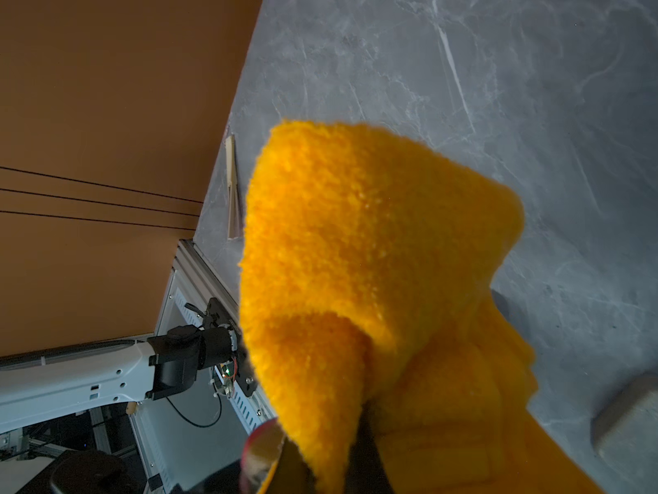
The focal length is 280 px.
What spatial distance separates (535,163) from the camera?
25.4 centimetres

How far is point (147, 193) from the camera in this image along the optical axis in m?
0.612

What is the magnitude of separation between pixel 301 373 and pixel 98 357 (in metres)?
0.455

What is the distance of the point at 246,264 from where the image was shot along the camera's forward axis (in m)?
0.071

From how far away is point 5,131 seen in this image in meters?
0.442

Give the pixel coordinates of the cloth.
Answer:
(372,257)

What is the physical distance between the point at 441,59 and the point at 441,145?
95 millimetres

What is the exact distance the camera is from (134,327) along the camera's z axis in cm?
74.0

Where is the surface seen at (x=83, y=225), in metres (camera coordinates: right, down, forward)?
(-0.498, -0.040, 0.565)

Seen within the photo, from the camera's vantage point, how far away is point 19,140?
45.5 cm

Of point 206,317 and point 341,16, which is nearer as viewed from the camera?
point 341,16

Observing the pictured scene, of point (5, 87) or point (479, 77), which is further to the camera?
point (5, 87)

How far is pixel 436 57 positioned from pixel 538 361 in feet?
1.036

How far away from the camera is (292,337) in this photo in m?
0.069

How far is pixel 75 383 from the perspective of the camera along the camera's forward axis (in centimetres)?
35.7

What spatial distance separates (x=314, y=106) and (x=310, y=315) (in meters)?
0.431

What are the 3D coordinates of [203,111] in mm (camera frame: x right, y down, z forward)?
(-273, -275, 598)

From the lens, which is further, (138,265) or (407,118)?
(138,265)
